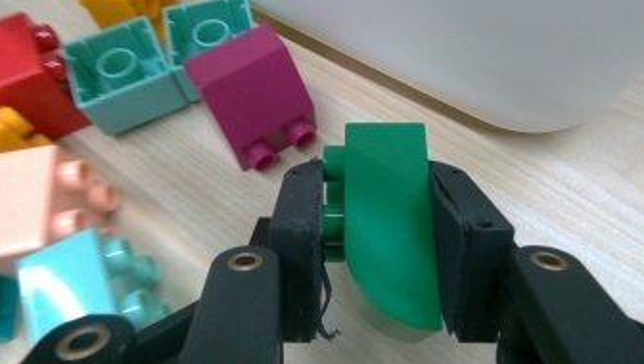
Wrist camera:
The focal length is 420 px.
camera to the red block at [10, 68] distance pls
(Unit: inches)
5.3 inches

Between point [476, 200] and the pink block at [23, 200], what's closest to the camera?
point [476, 200]

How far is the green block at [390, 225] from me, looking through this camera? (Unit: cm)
9.0 centimeters

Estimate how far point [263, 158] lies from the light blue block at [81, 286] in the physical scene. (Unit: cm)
6.6 centimeters

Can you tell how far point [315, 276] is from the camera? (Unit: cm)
7.7 centimeters

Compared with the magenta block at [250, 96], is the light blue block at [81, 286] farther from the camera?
nope

